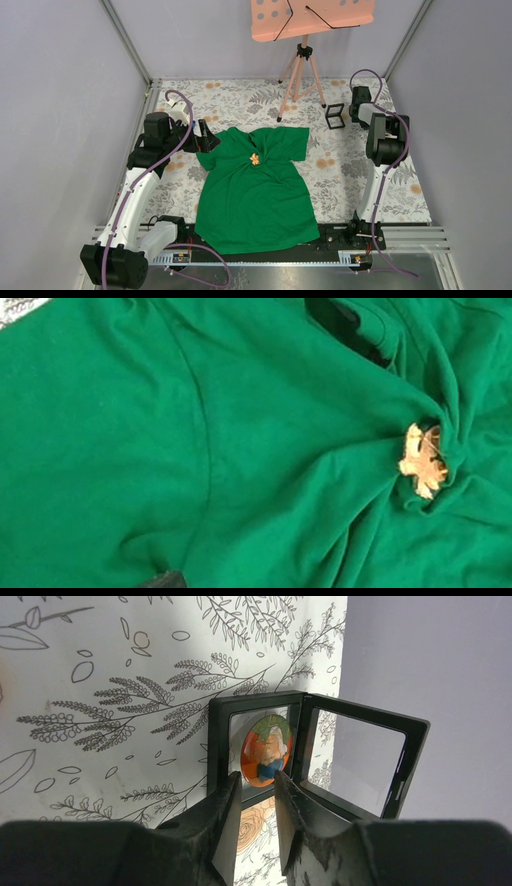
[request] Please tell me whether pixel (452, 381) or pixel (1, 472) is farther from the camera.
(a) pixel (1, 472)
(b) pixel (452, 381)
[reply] (b)
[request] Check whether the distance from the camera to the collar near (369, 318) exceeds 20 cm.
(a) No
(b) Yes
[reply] (b)
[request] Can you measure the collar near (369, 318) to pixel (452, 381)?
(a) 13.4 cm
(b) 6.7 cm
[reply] (b)
